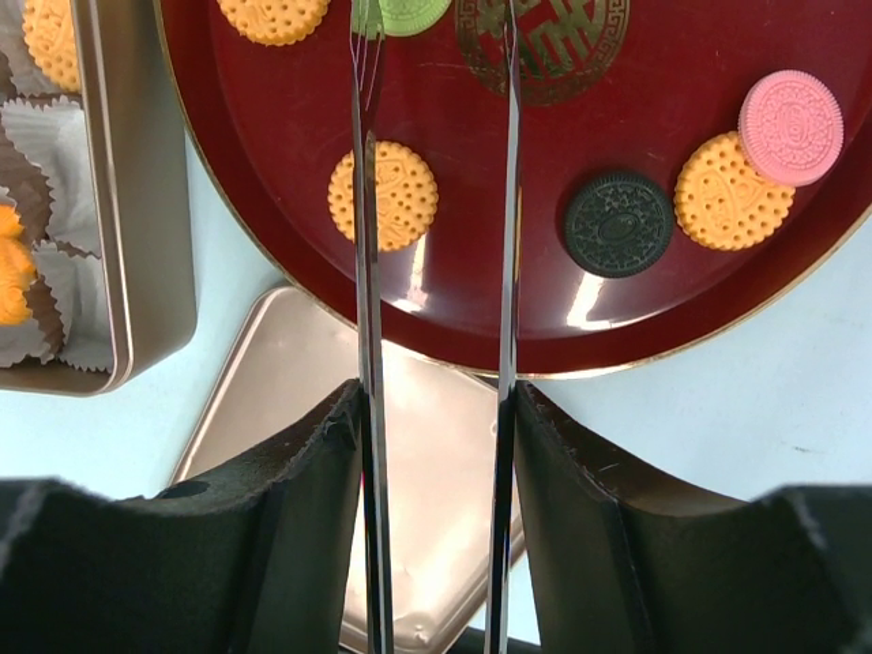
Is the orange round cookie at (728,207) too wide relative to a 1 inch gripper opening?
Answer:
yep
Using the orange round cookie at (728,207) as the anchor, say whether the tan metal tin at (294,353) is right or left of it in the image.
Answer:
left
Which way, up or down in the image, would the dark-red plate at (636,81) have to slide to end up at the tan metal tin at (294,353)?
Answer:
down
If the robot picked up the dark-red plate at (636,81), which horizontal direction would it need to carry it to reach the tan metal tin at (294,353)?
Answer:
left
